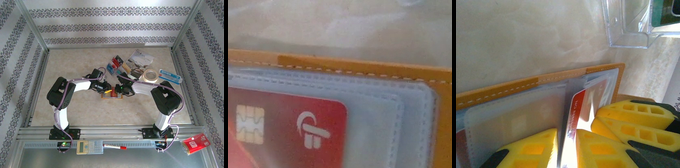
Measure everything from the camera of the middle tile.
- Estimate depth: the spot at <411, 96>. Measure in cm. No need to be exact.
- 8 centimeters
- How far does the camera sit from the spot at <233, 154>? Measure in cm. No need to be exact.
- 9 centimeters
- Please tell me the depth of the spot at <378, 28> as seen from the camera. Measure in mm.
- 88 millimeters
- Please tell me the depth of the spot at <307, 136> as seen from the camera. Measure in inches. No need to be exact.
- 3 inches
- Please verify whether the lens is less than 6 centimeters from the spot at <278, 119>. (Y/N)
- N
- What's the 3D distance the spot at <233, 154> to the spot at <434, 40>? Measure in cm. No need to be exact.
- 6 centimeters
